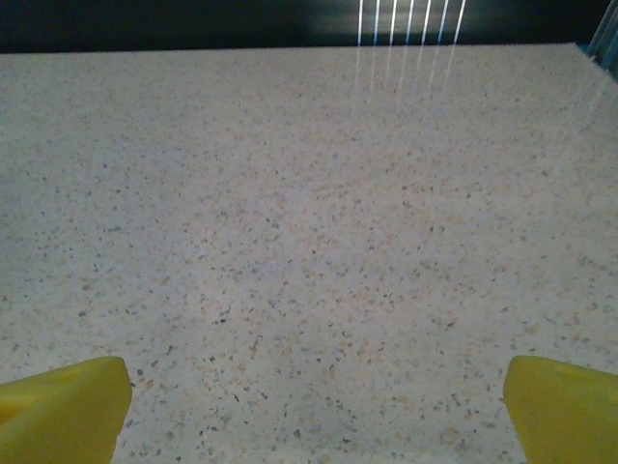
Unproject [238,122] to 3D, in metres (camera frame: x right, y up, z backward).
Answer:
(-0.061, 0.096, -0.318)

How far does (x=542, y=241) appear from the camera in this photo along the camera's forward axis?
0.713ft

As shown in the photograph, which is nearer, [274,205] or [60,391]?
[60,391]

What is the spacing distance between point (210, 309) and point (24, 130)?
10.49 inches

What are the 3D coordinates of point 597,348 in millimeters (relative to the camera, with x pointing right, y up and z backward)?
(132, -52, -172)

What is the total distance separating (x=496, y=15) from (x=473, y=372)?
1.362 feet

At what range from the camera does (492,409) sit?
0.156 metres

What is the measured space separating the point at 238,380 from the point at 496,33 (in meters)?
0.463

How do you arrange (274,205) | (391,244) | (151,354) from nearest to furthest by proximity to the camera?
(151,354)
(391,244)
(274,205)

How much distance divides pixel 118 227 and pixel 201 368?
0.117 metres

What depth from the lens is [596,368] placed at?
0.544ft

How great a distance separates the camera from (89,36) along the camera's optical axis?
0.449 meters

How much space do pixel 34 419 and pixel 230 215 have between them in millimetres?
182

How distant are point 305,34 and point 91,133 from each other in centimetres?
26.3

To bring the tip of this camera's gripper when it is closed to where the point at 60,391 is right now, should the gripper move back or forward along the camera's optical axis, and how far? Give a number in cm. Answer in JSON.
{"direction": "back", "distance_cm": 2.0}

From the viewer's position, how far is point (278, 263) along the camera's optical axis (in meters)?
0.213

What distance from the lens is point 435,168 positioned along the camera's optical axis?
0.266 m

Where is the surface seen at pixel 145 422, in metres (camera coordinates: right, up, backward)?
(-0.069, -0.079, -0.157)

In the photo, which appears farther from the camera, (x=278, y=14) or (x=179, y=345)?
(x=278, y=14)

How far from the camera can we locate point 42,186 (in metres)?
0.269

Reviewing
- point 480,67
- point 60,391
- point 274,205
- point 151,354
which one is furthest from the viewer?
point 480,67

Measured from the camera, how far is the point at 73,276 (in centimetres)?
21.2

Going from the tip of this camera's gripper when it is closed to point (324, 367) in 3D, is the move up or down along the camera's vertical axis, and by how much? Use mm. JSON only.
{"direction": "down", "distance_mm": 25}

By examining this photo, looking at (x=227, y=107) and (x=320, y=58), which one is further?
(x=320, y=58)

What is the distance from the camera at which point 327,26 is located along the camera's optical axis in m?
0.430

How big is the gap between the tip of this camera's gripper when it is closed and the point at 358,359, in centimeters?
8.6

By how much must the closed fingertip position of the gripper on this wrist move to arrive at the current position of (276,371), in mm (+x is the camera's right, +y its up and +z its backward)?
(-17, -27, -78)
